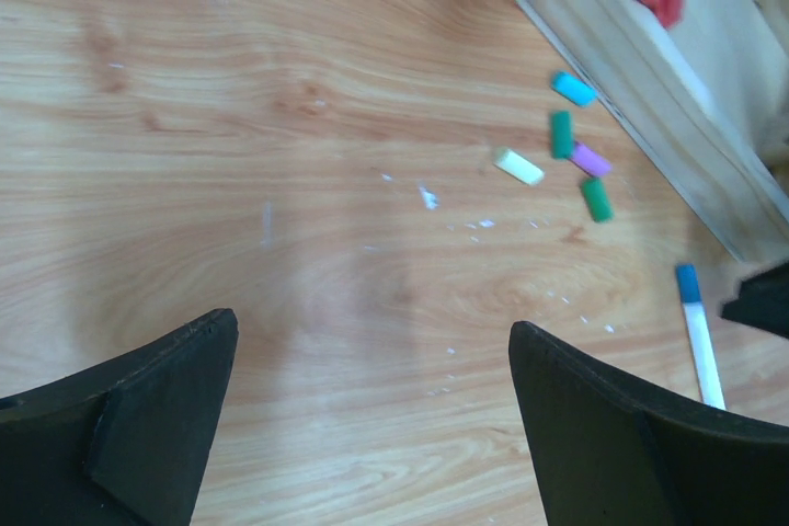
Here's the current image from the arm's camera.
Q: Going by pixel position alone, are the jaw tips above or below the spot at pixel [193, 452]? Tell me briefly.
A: In the photo, the jaw tips are above the spot at pixel [193, 452].
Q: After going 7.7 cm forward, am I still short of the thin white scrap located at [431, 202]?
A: Yes.
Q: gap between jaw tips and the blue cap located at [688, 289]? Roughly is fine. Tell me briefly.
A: My estimate: 32 cm.
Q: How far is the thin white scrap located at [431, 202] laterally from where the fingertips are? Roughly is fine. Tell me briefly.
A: 3 cm to the right or so.
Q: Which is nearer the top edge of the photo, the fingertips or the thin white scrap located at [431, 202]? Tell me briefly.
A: The thin white scrap located at [431, 202] is nearer the top of the photo than the fingertips.
